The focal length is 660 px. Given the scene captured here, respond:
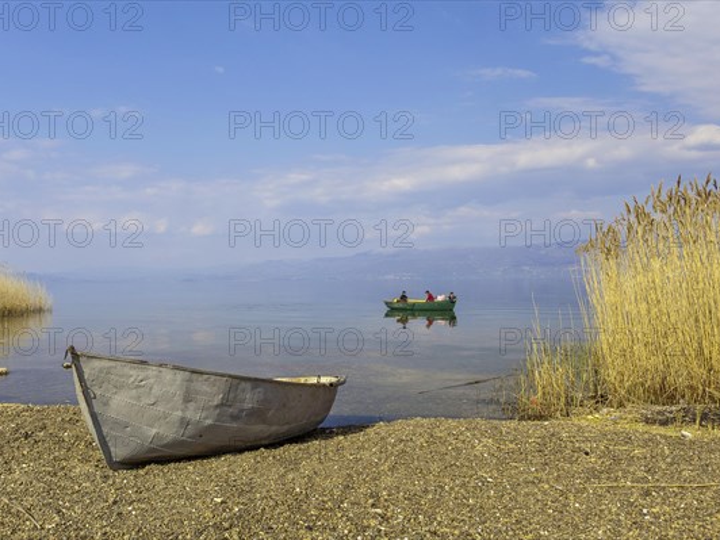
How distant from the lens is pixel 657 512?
5795mm

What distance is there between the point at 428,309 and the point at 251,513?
118 ft

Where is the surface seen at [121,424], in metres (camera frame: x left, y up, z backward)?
(2.70, -1.74, -7.47)

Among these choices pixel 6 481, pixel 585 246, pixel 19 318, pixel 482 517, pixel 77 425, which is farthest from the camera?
pixel 19 318

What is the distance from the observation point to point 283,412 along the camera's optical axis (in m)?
8.42

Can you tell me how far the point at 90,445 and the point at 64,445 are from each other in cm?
31

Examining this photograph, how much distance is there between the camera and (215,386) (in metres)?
7.66

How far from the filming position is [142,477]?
287 inches

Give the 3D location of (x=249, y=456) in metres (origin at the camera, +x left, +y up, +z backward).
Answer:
(1.33, -2.25, -7.96)

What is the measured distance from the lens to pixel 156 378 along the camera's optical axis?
7.46 meters

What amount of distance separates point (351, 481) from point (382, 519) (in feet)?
3.46

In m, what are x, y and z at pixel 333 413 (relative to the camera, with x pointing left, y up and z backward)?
(0.51, -2.75, -12.69)

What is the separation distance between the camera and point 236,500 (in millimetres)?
6162

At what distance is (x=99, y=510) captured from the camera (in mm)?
6005

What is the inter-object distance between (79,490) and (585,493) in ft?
16.4

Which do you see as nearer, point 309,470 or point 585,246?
point 309,470

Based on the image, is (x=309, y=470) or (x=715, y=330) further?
(x=715, y=330)

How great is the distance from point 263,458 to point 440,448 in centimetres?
212

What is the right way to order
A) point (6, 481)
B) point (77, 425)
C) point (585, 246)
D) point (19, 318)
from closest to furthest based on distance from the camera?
point (6, 481) → point (77, 425) → point (585, 246) → point (19, 318)

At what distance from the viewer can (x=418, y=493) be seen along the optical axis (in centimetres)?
630

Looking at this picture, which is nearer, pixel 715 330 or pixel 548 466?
pixel 548 466

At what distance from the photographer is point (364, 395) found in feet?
47.7

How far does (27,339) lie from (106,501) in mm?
21648
